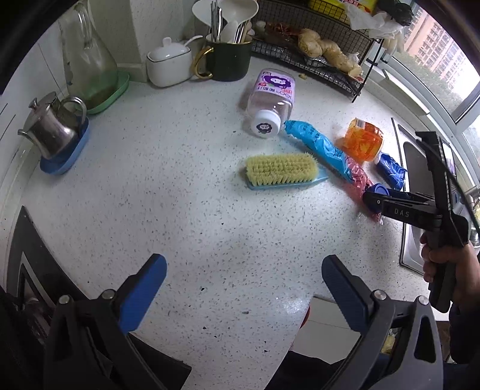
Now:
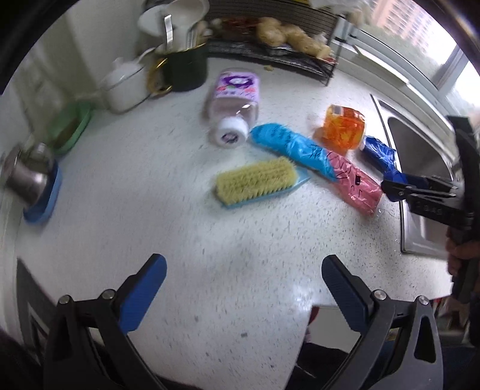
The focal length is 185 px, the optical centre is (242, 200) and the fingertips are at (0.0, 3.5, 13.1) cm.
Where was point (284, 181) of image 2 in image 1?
[306, 174]
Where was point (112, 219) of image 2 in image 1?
[135, 182]
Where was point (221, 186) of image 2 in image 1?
[250, 167]
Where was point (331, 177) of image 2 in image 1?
[347, 177]
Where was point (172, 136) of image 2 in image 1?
[208, 117]
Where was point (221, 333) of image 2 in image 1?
[223, 308]
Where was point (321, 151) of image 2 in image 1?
[342, 153]
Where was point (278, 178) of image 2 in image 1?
[302, 170]
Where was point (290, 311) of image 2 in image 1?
[293, 296]
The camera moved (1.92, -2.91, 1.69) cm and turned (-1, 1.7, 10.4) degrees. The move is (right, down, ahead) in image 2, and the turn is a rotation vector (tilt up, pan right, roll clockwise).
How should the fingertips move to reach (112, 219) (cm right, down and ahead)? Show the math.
Same point in image 1: (135, 182)
Lens distortion: too large to triangulate
Depth by eye ≈ 20.3 cm
Right of the camera ≈ -17.6 cm
Down from the camera ≈ 2.5 cm
From the fingertips = (right, down, depth) - fingertips = (-17.6, 2.5, 20.3) - (0.0, 3.5, 13.1) = (-17.6, -1.0, 7.2) cm
Would the fingertips close on that exact spot? no
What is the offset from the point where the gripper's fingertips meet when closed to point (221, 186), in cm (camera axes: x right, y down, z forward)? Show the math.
Same point in image 1: (250, 167)
Lens distortion: small
Without the rotation = (250, 167) rotated by (1, -1.7, -10.4) degrees = (238, 163)
Shift in y = 163 - 186 = -23 px
Pixels from centre = 163 - 200 = -37 px
Depth = (focal length · move down - pixels from centre · move ahead) / shift = (185 · (-2.91) - (-37) · 1.69) / (-23) = (-538.35 - (-62.53)) / (-23) = -475.82 / (-23) = 20.7 cm
Right of the camera = (x - centre x) · depth / focal length = (221 - 242) · 20.7 / 185 = -2.3 cm
Down from the camera = (y - centre y) · depth / focal length = (186 - 200) · 20.7 / 185 = -1.6 cm
From the fingertips = (right, down, depth) - fingertips = (-2.3, -1.6, 20.7) - (0.0, 3.5, 13.1) = (-2.3, -5.1, 7.6) cm
Would the fingertips close on that exact spot? no
